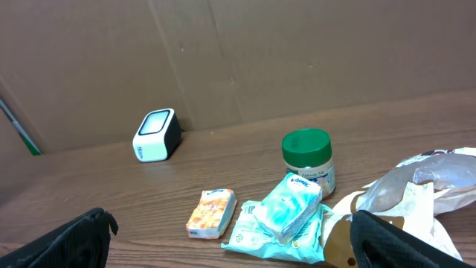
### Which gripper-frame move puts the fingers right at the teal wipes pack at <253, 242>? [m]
right 0.020 metres, down 0.161 metres, forward 0.131 metres

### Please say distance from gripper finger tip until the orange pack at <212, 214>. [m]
0.251 metres

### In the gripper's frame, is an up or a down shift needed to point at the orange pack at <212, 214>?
down

